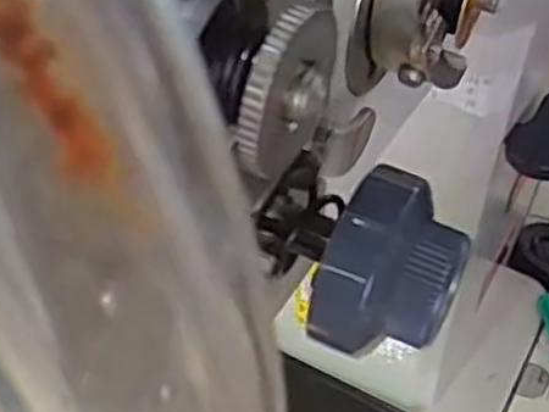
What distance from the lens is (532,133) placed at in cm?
35.9

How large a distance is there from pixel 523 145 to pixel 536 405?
8.30 inches

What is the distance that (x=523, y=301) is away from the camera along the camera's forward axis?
558 mm

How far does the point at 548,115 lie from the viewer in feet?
1.199

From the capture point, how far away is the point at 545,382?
512 mm

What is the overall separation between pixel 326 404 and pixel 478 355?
0.107 metres

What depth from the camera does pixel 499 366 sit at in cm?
52.4

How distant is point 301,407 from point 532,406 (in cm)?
13.7

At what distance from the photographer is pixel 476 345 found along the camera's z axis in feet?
1.738

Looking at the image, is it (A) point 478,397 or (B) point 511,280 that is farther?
(B) point 511,280

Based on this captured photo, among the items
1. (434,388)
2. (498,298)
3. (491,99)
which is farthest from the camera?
(498,298)

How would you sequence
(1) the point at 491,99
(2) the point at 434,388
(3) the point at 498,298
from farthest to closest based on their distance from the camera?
(3) the point at 498,298, (2) the point at 434,388, (1) the point at 491,99

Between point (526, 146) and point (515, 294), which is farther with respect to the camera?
point (515, 294)

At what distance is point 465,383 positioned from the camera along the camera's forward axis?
51.4 cm

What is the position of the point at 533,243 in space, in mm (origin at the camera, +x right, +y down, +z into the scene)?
(177, 25, 587)

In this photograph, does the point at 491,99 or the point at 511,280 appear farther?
the point at 511,280

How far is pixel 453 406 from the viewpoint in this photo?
1.634ft

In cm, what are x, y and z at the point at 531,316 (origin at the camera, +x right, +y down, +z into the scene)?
(16.5, 7.1, 54.9)

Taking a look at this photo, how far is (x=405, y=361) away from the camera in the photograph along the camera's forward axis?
50.6 cm

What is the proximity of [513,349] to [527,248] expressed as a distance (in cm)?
8.4

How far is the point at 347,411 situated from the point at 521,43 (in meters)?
0.246

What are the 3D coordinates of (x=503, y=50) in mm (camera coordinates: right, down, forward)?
(84, -57, 320)
